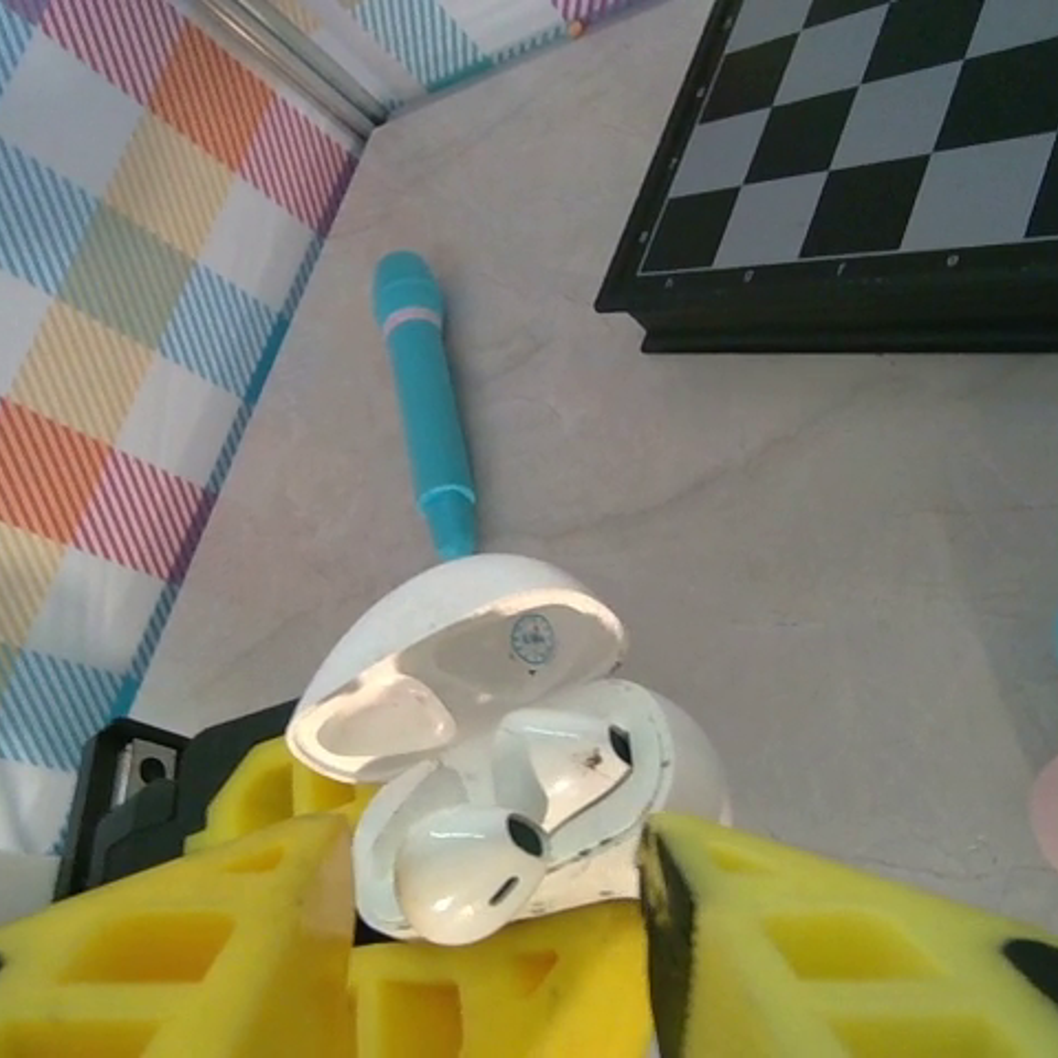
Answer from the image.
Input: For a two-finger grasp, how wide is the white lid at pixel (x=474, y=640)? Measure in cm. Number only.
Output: 2.1
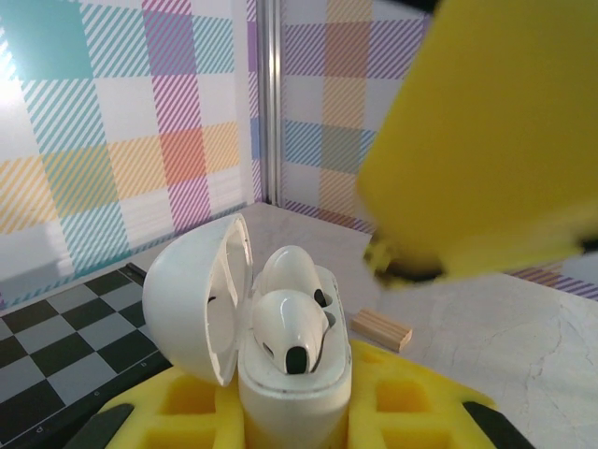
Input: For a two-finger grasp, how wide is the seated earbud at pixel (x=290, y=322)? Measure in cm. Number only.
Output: 1.3
